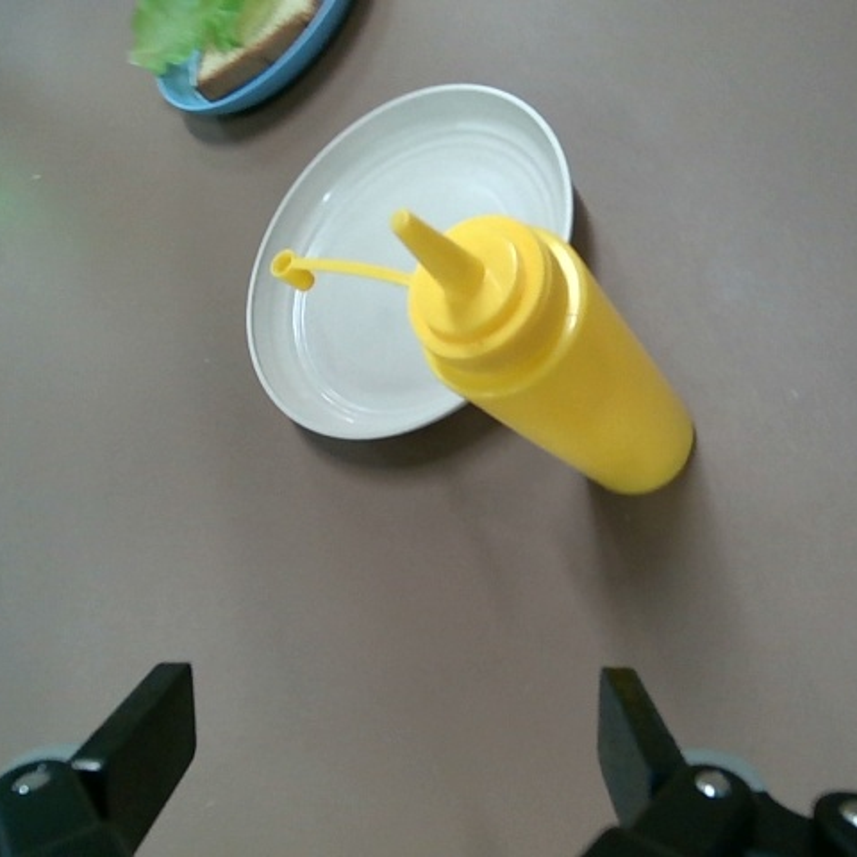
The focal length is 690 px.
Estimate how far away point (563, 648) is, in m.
0.280
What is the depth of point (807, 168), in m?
0.285
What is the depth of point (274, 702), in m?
0.344
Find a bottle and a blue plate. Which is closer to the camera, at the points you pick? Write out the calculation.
Bottle: pixel (518, 329), depth ≈ 15.7 cm
Blue plate: pixel (177, 81), depth ≈ 52.6 cm
Depths: 15.7 < 52.6
Closer to the camera: bottle
